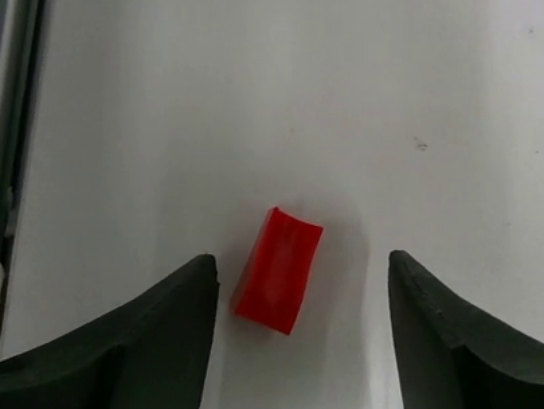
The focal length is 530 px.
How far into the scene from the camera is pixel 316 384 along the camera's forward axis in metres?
0.157

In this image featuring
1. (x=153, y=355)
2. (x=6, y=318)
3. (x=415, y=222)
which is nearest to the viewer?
(x=153, y=355)

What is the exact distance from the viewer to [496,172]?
0.173 metres

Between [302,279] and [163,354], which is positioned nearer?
[163,354]

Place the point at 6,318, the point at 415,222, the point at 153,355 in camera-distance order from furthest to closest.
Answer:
the point at 415,222 → the point at 6,318 → the point at 153,355

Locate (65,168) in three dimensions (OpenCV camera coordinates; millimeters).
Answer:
(-57, -10, 151)

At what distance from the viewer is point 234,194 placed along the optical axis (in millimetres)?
158

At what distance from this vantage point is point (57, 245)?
149 millimetres

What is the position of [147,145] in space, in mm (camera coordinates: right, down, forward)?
(-35, -17, 155)

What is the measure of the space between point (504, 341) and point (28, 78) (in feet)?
0.458

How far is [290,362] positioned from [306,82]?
8.5cm

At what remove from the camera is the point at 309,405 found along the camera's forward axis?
15.6cm

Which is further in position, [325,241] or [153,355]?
[325,241]

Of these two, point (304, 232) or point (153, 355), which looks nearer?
point (153, 355)

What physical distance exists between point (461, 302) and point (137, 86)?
0.107 meters

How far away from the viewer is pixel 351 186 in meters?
0.164

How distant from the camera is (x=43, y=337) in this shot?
5.77 inches

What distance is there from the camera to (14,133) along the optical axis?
15.1cm

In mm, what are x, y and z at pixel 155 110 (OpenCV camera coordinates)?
(-33, -27, 156)

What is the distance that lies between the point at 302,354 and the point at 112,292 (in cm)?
5.7

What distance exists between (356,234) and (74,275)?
0.081m

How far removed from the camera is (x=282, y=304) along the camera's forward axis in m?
0.146

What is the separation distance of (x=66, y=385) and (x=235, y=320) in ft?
0.294
